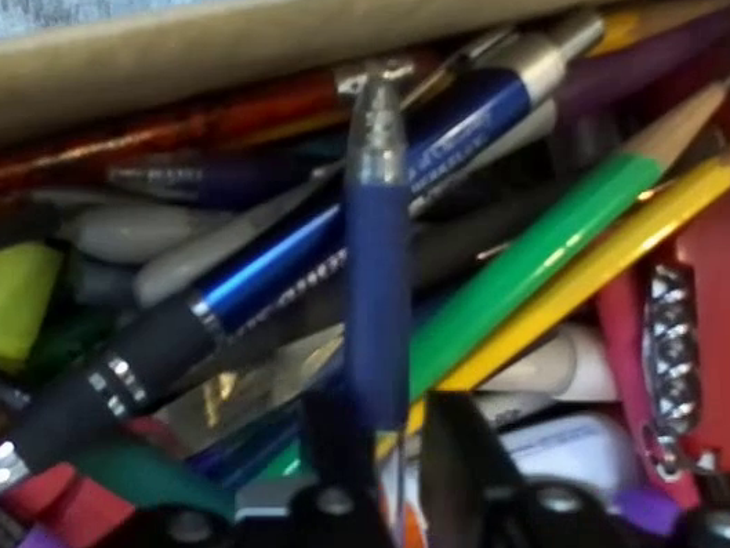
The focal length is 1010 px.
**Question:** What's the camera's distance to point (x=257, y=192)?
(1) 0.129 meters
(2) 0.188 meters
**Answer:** (2) 0.188 meters

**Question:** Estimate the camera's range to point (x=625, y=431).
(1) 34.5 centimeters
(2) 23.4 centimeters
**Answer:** (2) 23.4 centimeters

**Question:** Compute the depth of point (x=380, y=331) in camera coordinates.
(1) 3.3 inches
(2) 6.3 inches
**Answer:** (2) 6.3 inches

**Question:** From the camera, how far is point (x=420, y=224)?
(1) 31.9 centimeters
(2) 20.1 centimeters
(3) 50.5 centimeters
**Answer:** (2) 20.1 centimeters

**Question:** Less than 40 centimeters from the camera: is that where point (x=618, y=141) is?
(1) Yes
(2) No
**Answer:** (1) Yes

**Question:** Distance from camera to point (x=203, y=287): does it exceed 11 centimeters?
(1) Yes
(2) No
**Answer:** (1) Yes

